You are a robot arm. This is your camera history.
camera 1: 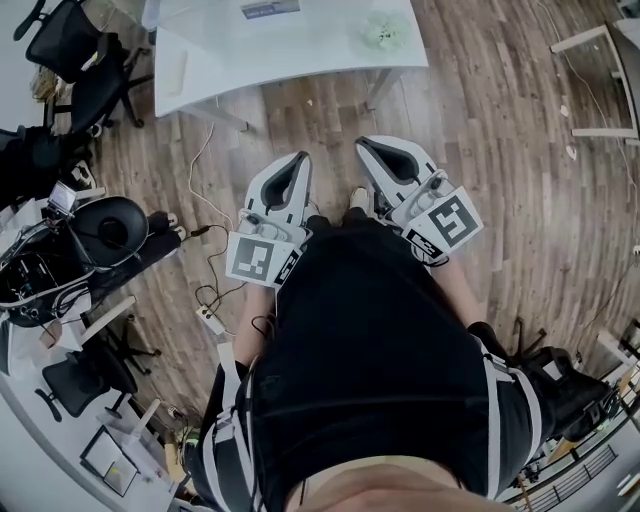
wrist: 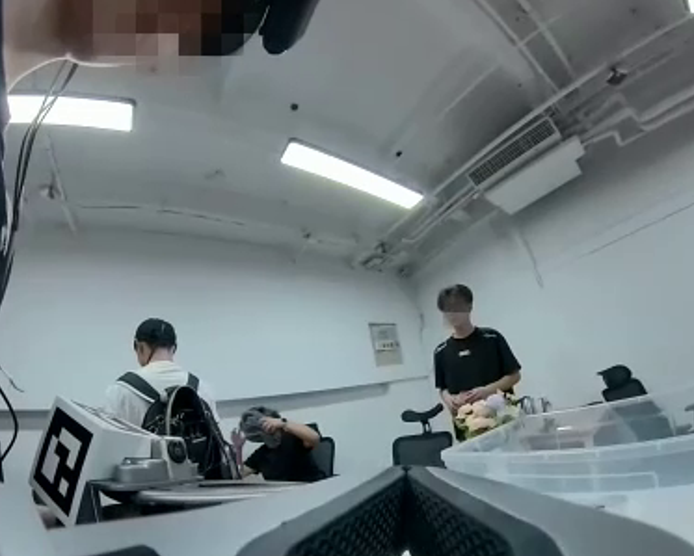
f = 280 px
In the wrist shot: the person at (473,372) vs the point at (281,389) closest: person at (473,372)
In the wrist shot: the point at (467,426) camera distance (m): 0.84
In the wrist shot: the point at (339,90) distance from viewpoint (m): 2.10
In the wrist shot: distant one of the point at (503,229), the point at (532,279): point at (503,229)
